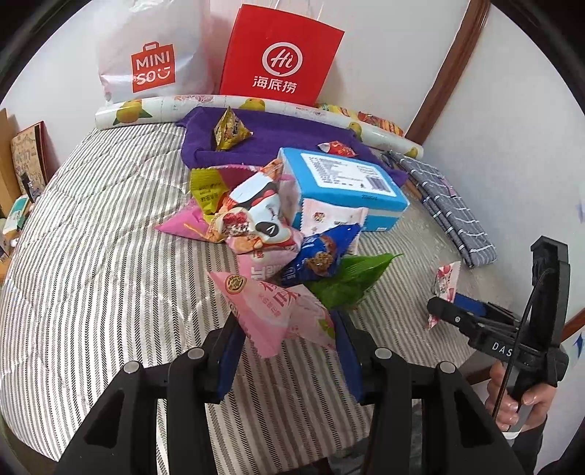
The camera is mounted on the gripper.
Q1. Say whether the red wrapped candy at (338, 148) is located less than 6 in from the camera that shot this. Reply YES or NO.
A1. NO

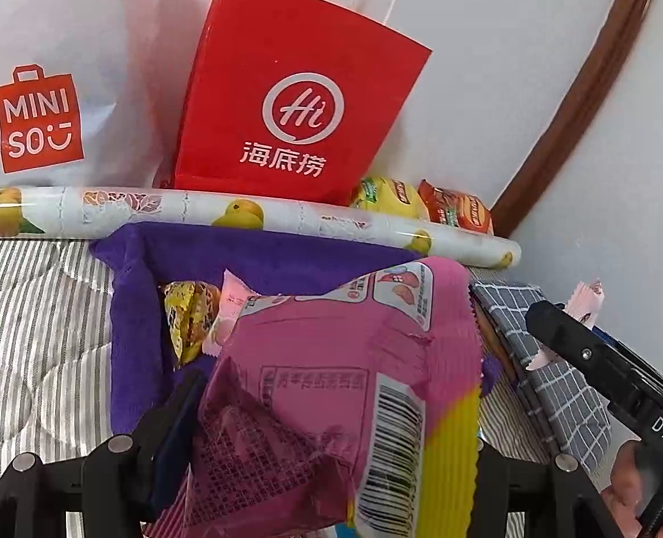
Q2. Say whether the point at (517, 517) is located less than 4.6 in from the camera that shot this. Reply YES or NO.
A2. NO

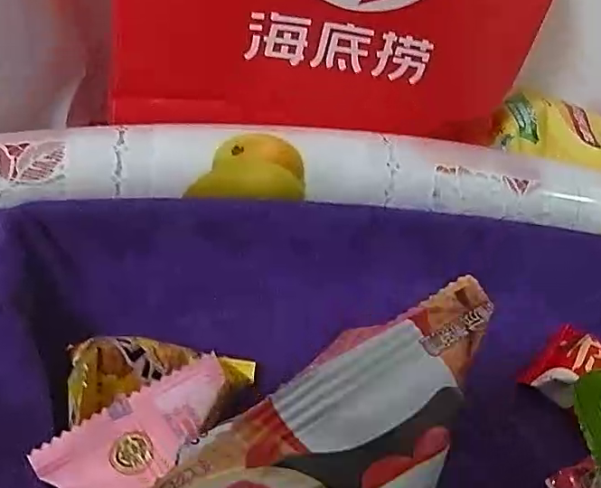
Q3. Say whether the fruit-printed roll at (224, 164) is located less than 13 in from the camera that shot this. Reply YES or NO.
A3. YES

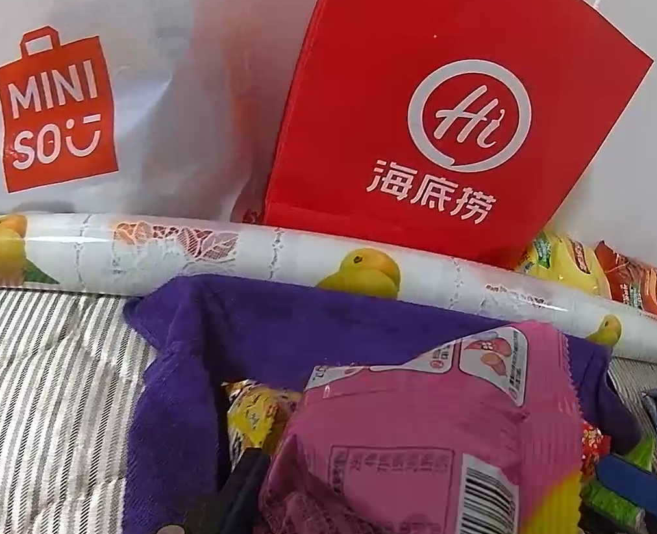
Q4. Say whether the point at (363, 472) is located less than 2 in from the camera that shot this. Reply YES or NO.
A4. NO

